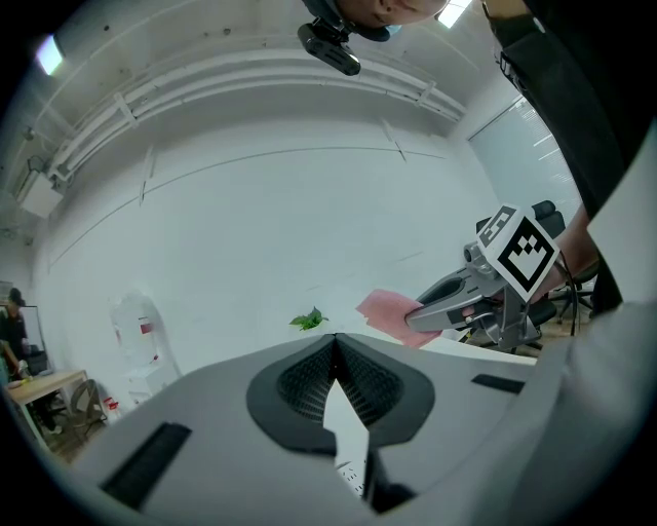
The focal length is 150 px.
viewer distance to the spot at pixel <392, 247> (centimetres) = 117.4
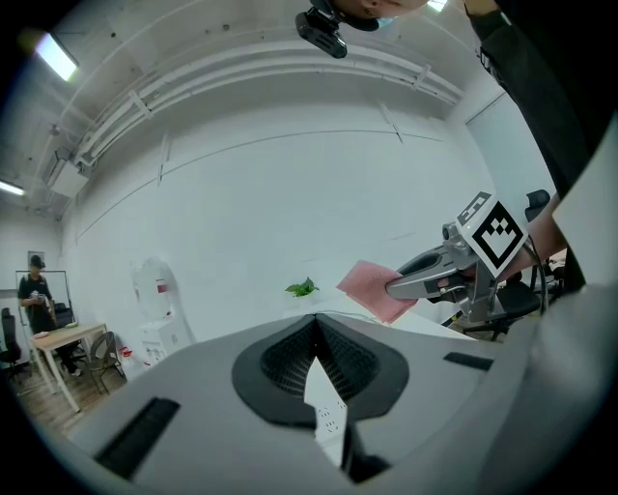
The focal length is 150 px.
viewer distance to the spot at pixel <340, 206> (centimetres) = 110.1
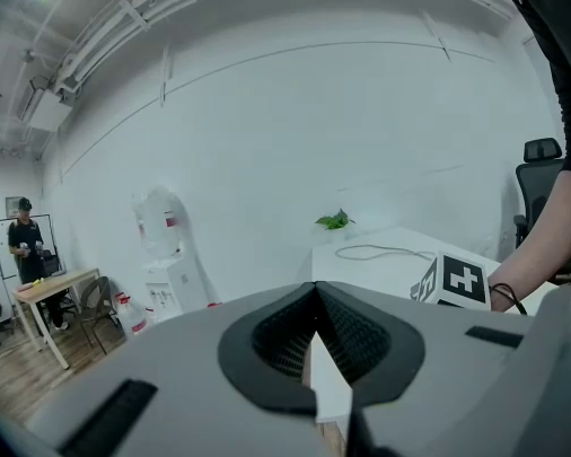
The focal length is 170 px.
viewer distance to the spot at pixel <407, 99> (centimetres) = 79.0
